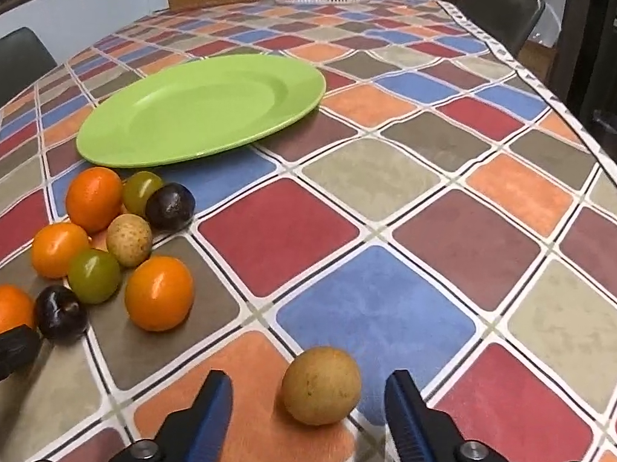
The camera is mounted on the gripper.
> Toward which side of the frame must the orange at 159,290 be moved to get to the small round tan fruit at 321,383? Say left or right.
Right
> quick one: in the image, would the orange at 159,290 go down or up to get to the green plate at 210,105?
Up
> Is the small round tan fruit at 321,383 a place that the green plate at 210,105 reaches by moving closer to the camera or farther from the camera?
Closer
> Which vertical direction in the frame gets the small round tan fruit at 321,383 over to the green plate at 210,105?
Up
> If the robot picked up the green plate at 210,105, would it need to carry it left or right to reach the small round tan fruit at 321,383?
Right
